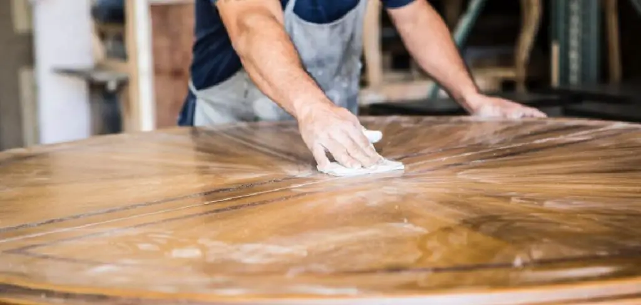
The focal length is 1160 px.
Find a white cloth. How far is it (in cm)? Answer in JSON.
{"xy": [364, 170], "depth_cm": 206.0}
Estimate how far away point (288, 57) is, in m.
2.356
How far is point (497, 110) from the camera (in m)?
2.808
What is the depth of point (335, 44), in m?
2.979
